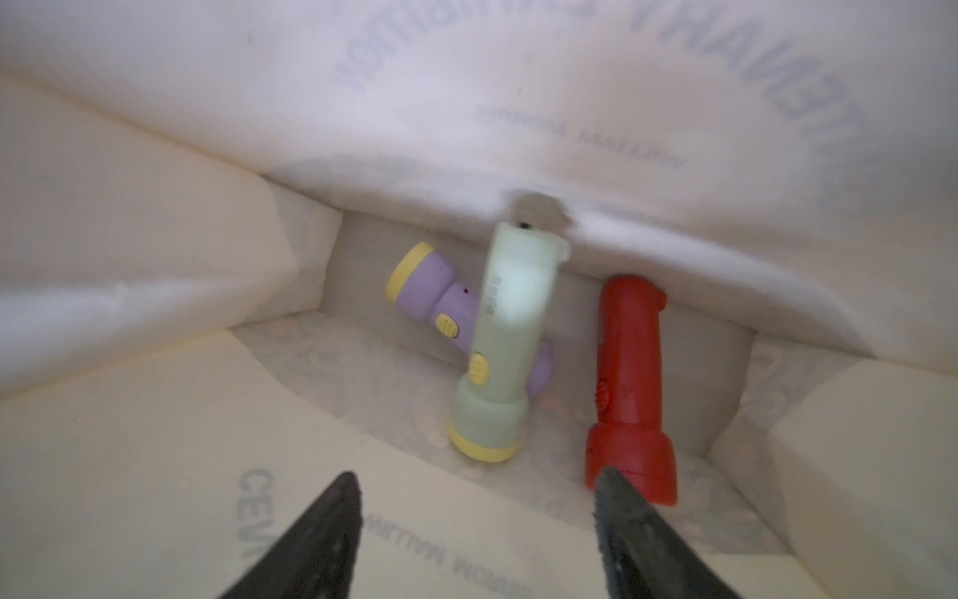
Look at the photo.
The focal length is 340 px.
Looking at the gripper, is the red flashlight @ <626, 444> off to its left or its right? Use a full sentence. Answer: To line up with the red flashlight @ <626, 444>, the gripper must shift right.
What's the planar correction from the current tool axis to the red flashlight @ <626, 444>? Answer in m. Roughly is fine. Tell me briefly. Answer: Move 0.08 m right and 0.06 m down.
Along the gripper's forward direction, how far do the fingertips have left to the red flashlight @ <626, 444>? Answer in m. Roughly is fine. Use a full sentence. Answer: In the pointing direction, the distance still to close between the jaws and the red flashlight @ <626, 444> is 0.06 m.
